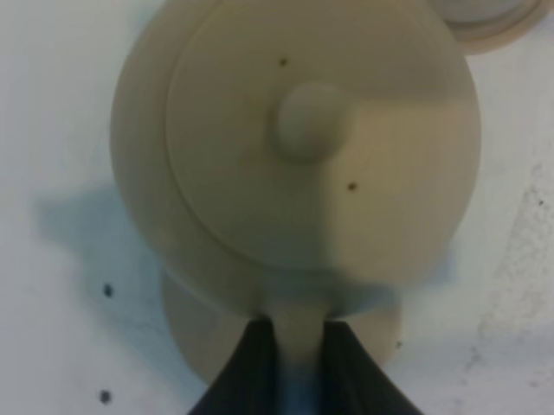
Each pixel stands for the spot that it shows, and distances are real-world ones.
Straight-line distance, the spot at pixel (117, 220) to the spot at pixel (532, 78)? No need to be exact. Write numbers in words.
nineteen centimetres
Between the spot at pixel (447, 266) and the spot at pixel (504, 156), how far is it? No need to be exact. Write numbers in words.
five centimetres
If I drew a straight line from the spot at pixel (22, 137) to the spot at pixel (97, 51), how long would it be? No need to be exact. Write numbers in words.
six centimetres
